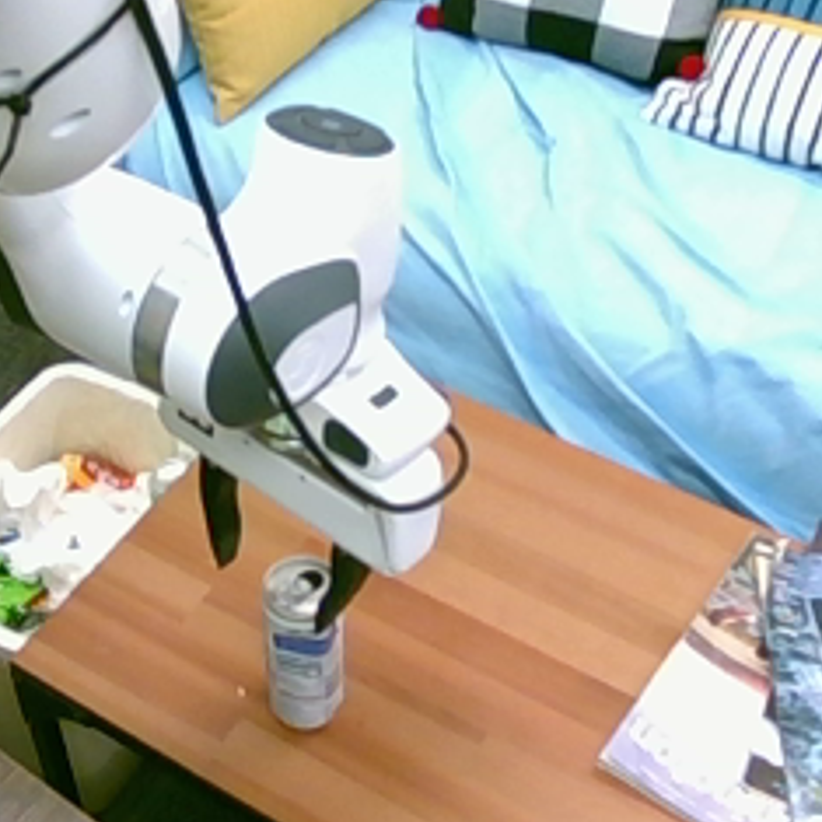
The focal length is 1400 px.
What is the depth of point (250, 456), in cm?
86.5
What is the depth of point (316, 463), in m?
0.828
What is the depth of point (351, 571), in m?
0.866
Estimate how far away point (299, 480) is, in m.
0.843
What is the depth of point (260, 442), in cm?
85.2
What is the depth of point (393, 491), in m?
0.781
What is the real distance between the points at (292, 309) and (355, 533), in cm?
20.4
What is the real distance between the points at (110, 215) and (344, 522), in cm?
24.3
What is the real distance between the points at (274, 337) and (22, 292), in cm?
14.3
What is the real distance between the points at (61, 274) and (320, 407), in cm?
16.4
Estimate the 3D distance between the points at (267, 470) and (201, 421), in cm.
5.8
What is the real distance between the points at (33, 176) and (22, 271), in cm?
20.8
